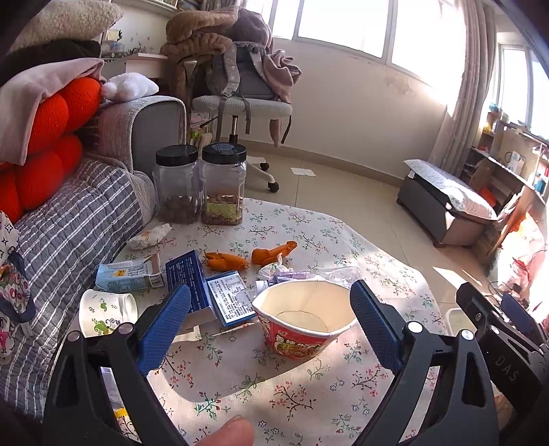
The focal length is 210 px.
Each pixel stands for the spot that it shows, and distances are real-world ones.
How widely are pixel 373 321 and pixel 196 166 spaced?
41.9 centimetres

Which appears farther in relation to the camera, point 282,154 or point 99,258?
point 282,154

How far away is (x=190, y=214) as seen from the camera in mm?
452

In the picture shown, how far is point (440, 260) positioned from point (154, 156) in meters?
1.382

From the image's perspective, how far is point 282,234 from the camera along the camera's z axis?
0.471 metres

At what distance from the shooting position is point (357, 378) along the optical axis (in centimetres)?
22.3

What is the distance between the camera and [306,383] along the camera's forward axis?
21.9 centimetres

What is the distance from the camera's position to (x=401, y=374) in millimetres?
44

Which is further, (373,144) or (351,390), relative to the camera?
(373,144)

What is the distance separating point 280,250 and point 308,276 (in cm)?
7.0

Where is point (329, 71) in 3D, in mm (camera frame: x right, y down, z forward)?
(484, -1274, 1333)

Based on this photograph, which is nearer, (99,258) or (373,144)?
(99,258)

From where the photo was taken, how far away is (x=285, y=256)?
1.306ft

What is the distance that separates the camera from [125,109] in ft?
1.004

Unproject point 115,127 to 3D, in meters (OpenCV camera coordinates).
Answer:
(-0.319, -0.206, 0.312)

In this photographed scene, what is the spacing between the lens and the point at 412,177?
4.053ft

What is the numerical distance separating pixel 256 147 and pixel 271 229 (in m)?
1.510

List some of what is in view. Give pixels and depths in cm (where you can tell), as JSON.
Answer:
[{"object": "milk carton", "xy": [128, 274], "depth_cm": 27.9}, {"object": "empty red noodle cup", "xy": [303, 317], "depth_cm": 30.5}, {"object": "striped sofa", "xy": [68, 222]}, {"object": "crumpled tissue", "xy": [149, 236], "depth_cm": 36.3}, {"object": "paper cup", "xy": [106, 310], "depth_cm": 20.1}]
